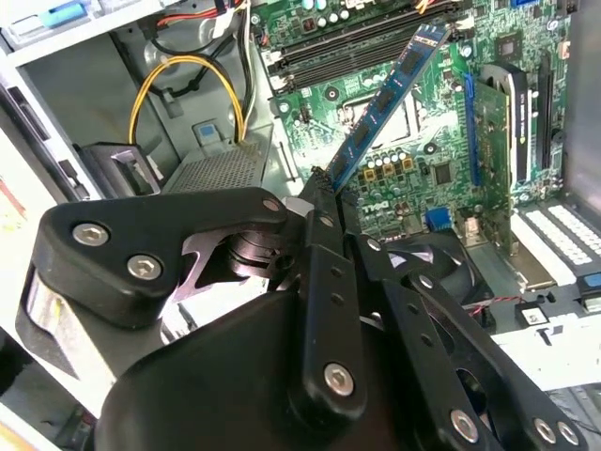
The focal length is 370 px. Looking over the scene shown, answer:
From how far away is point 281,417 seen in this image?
60 mm

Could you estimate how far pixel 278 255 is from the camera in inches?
4.49

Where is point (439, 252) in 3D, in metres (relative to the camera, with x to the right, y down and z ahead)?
(0.119, 0.024, 0.316)

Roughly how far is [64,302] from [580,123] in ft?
1.27

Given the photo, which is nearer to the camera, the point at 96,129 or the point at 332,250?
the point at 332,250

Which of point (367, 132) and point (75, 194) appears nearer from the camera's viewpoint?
point (367, 132)

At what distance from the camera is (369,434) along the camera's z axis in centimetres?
6.5

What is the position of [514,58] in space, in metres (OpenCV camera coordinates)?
(0.176, -0.135, 0.301)

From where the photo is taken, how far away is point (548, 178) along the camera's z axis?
0.36 metres

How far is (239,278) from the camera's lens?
11.0 cm

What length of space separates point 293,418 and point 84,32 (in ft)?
0.60

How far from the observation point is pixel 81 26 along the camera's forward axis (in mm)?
162

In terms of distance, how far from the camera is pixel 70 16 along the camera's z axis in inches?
6.33

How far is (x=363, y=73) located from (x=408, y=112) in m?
0.05

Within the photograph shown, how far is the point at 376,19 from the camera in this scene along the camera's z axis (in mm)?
284

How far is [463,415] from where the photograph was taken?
6.8 cm

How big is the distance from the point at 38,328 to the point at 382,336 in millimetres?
77

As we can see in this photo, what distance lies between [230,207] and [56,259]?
45mm

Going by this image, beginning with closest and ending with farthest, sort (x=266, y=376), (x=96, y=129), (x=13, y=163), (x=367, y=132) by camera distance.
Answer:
1. (x=266, y=376)
2. (x=367, y=132)
3. (x=13, y=163)
4. (x=96, y=129)

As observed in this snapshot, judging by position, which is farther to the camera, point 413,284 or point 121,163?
point 121,163

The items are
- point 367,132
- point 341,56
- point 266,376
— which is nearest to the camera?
point 266,376

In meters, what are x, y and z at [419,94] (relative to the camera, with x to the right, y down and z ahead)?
(0.103, -0.111, 0.318)
